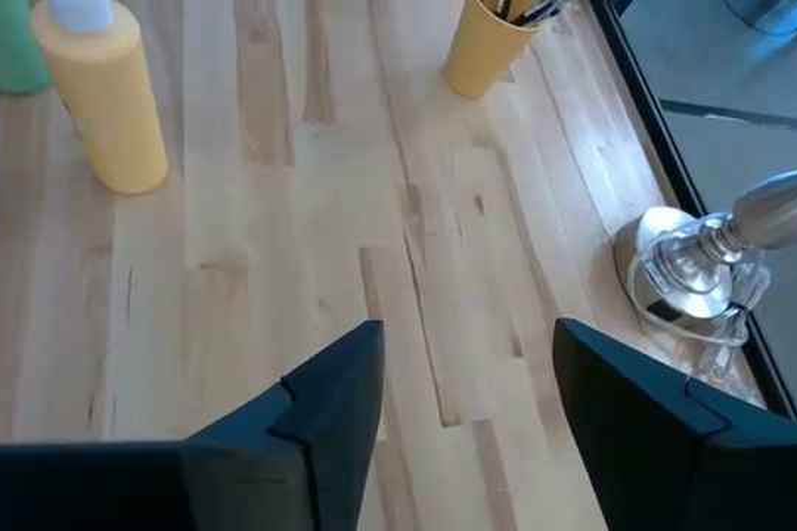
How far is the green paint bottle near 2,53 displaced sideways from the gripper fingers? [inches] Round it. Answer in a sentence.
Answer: That's 12 inches left.
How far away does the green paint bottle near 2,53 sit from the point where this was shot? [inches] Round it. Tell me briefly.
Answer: 13 inches.
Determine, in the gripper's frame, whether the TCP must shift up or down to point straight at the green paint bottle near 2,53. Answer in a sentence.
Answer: The gripper should go up.
